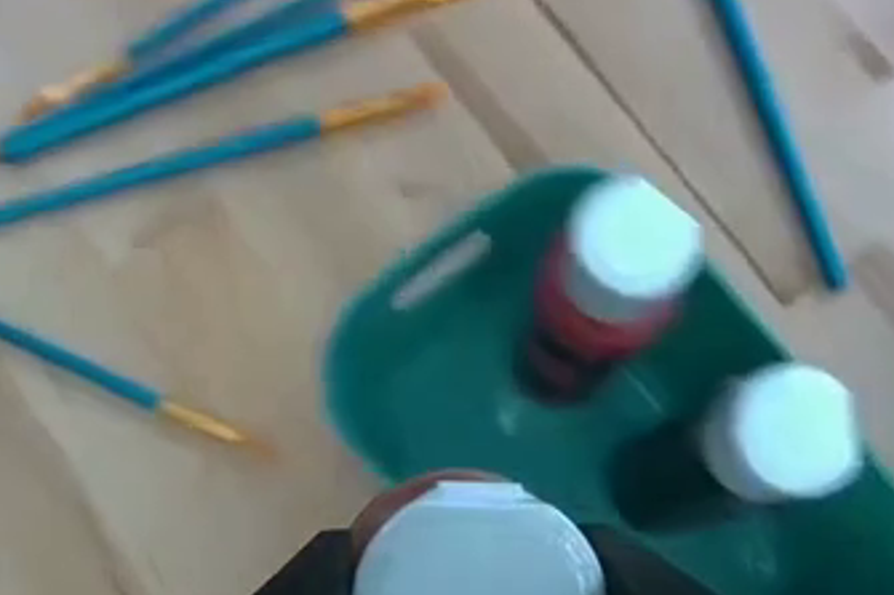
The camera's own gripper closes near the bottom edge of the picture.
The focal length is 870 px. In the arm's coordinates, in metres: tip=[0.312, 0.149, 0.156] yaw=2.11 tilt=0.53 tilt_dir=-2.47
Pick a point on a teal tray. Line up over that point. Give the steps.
Teal tray: at (823, 564)
Where the gripper would land: (486, 575)
Gap right in the picture ≈ 0.101 m
Gap up in the picture ≈ 0.004 m
Picture right, in the arm's axes = (cos(yaw), sin(yaw)) = (cos(2.11), sin(2.11)) = (-0.513, 0.858)
Picture up, in the arm's axes = (-sin(yaw), cos(yaw)) = (-0.858, -0.513)
Move = gap right · picture right + gap up · picture up = 0.101 · (-0.513, 0.858) + 0.004 · (-0.858, -0.513) = (-0.055, 0.085) m
Goal = tip + move = (0.312, 0.149) + (-0.055, 0.085) = (0.257, 0.234) m
Distance to move = √((-0.055)² + 0.085²) = 0.101 m
Lined up to begin with (within 0.02 m)? 0.101 ≥ 0.02, so no
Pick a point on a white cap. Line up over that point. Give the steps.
White cap: at (633, 233)
Where the gripper would land: (486, 575)
Gap right in the picture ≈ 0.034 m
Gap up in the picture ≈ 0.072 m
Picture right, in the arm's axes = (cos(yaw), sin(yaw)) = (cos(2.11), sin(2.11)) = (-0.513, 0.858)
Picture up, in the arm's axes = (-sin(yaw), cos(yaw)) = (-0.858, -0.513)
Move = gap right · picture right + gap up · picture up = 0.034 · (-0.513, 0.858) + 0.072 · (-0.858, -0.513) = (-0.079, -0.008) m
Goal = tip + move = (0.312, 0.149) + (-0.079, -0.008) = (0.233, 0.141) m
Distance to move = √((-0.079)² + (-0.008)²) = 0.079 m
Lined up to begin with (within 0.02 m)? 0.079 ≥ 0.02, so no
